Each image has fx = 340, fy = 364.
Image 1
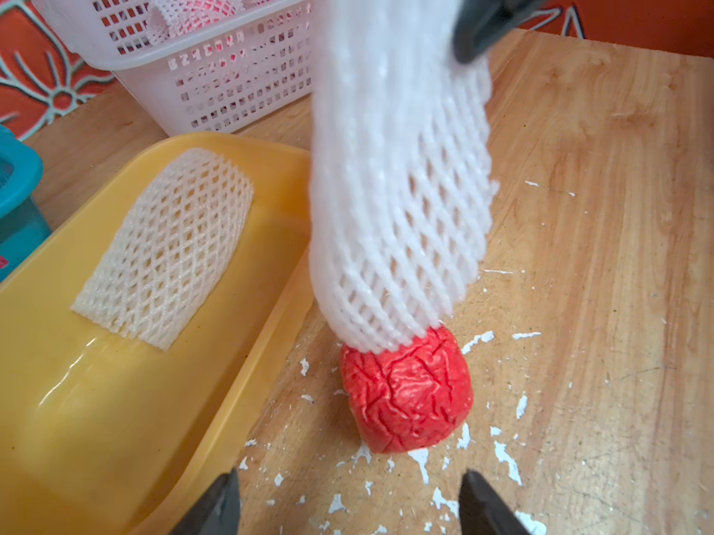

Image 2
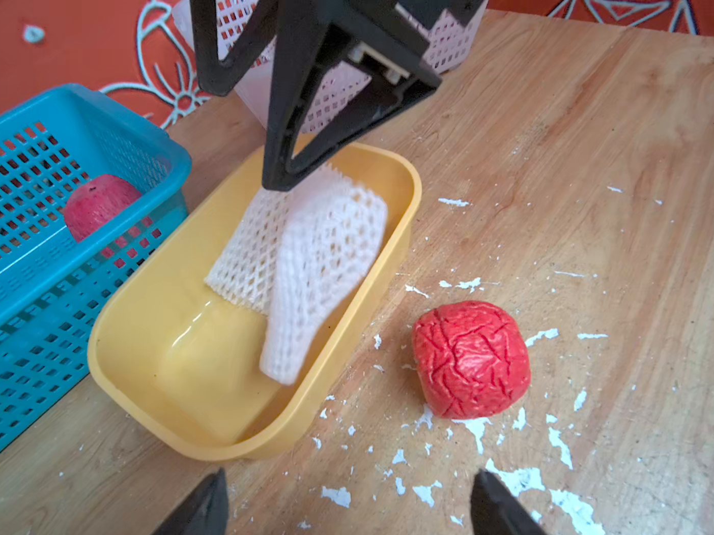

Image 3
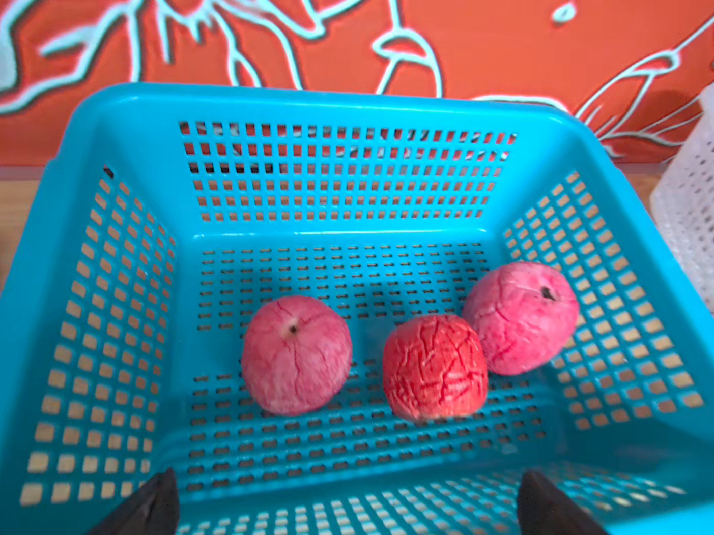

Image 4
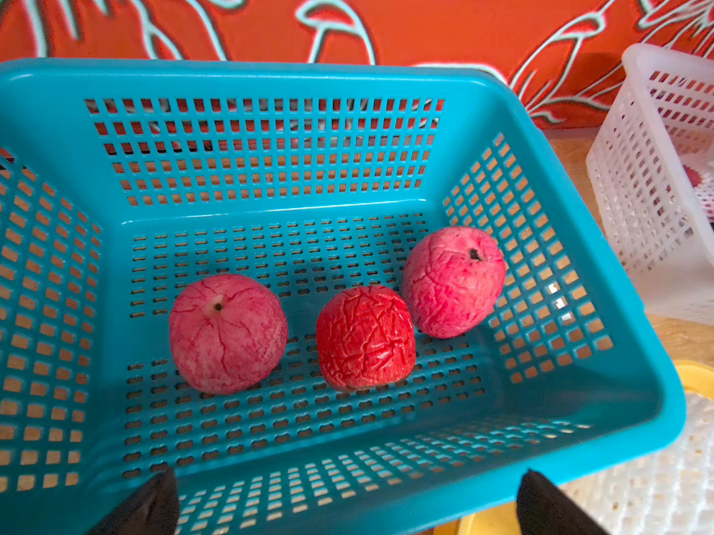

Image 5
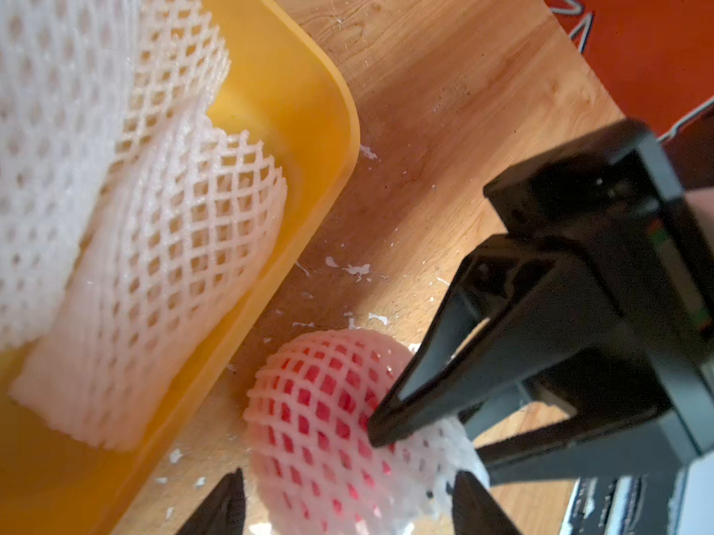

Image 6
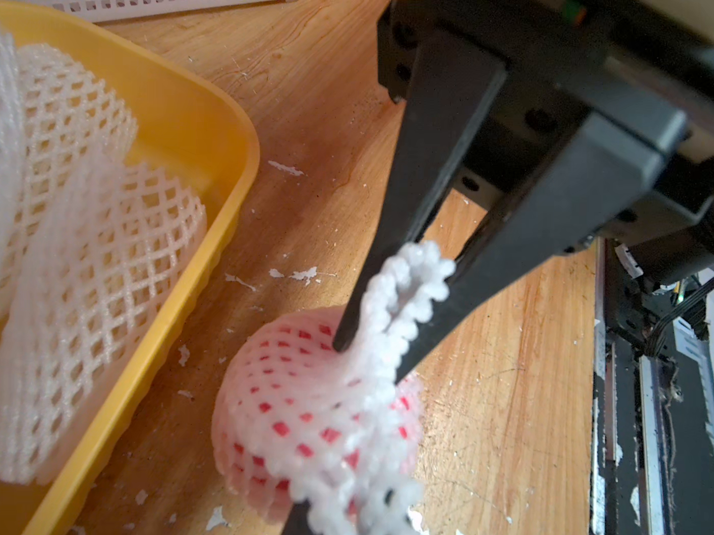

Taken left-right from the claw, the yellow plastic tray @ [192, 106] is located 9.1 cm to the left.
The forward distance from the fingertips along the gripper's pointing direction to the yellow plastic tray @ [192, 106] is 16.3 cm.
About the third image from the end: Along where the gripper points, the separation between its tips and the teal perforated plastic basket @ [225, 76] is 19.5 cm.
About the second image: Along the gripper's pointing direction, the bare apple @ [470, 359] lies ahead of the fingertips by 8.3 cm.
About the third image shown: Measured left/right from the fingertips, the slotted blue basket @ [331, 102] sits 1.2 cm to the left.
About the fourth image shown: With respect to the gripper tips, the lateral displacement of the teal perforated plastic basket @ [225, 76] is 8.0 cm to the left.
